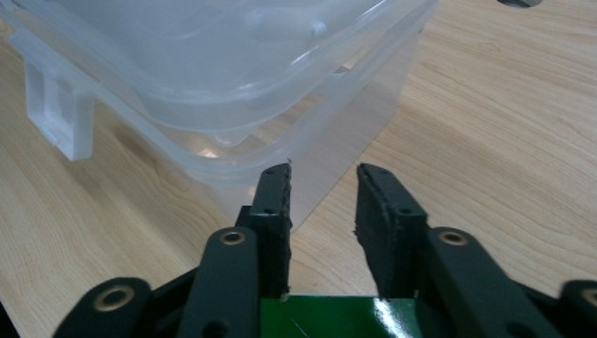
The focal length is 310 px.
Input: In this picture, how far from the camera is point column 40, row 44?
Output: 6.9 in
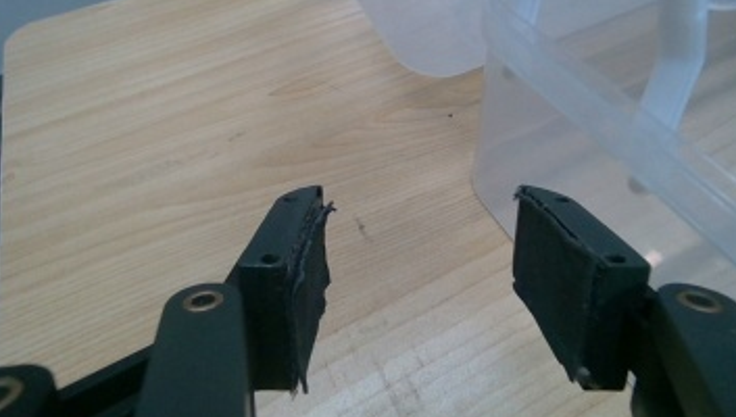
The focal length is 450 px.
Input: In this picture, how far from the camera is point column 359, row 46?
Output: 12.2 in
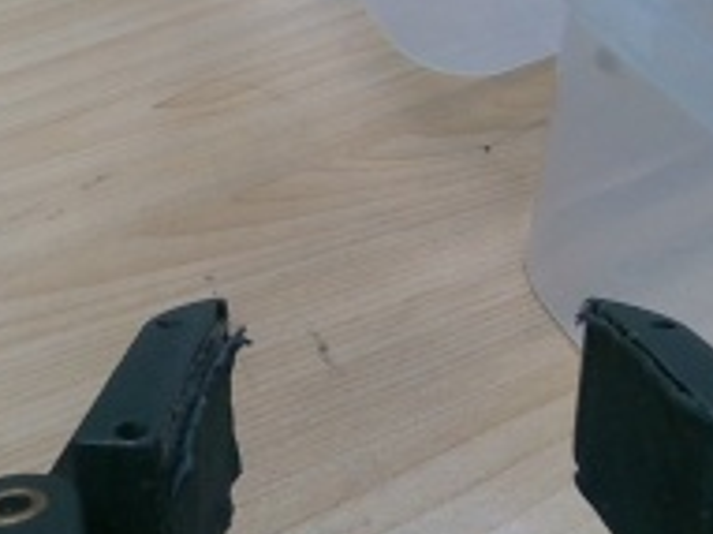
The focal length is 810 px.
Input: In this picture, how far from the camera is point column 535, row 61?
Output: 11.5 in
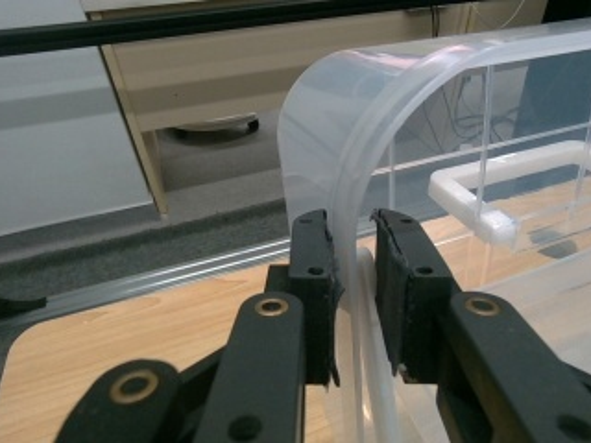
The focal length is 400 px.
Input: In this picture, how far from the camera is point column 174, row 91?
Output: 48.5 in
